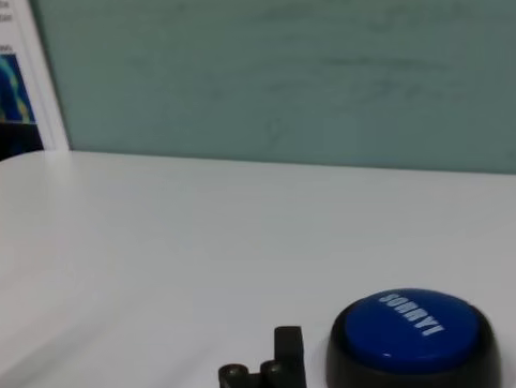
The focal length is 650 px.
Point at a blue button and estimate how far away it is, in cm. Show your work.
Location: (400, 331)
Opposite edges: (344, 331), (479, 331)
Size in the image = 479 - 344 = 135 px
Physical size: about 6.2 cm
Distance = focal length * physical size / size in the image = 650 * 6.2 / 135 = 29.9 cm
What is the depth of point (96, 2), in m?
0.710
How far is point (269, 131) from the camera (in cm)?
67.9
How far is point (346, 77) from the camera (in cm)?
61.1
